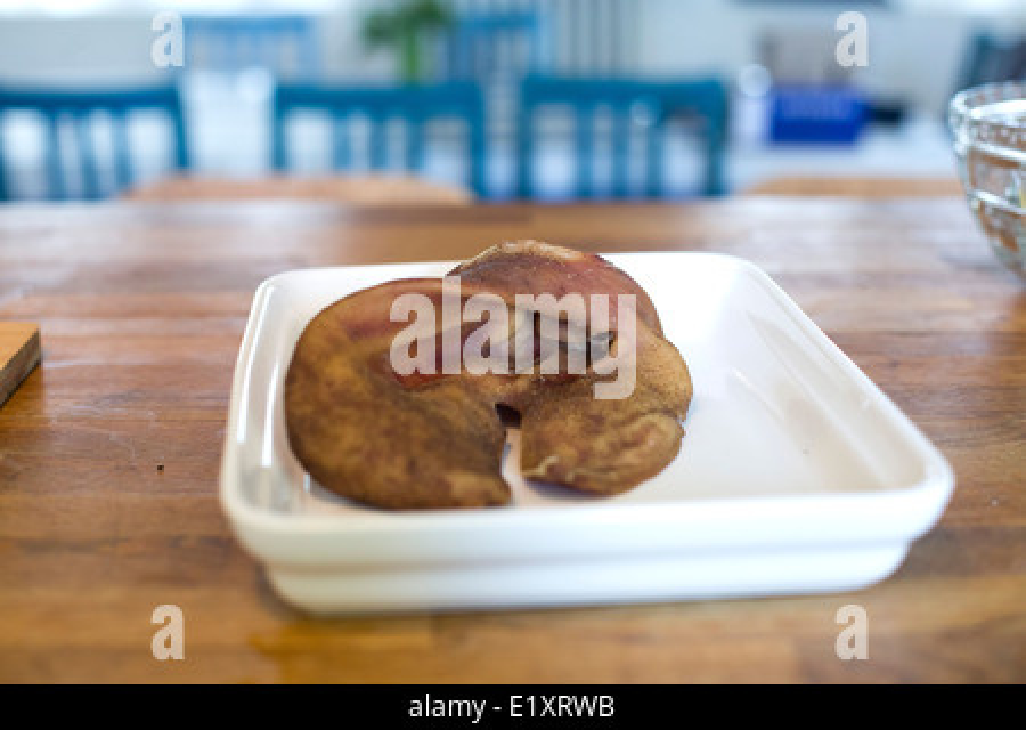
Prompt: Who is nearer to the camera, the point at x=767, y=336 or the blue wooden chair at x=381, y=119?
Response: the point at x=767, y=336

Prompt: how far away is the point at x=28, y=439 from the camera in this shot
In centimetres, please.
Response: 130 cm

Prompt: Estimate the camera's range to the point at x=197, y=512. In centimetres, please.
Response: 117 cm

Prompt: The point at x=53, y=530 — depth, in centimetres?
Response: 116 cm

Prompt: In three-dimensional space, how far apart are the blue wooden chair at x=381, y=119 and the point at x=767, y=336, in centimetres?
Response: 182 cm

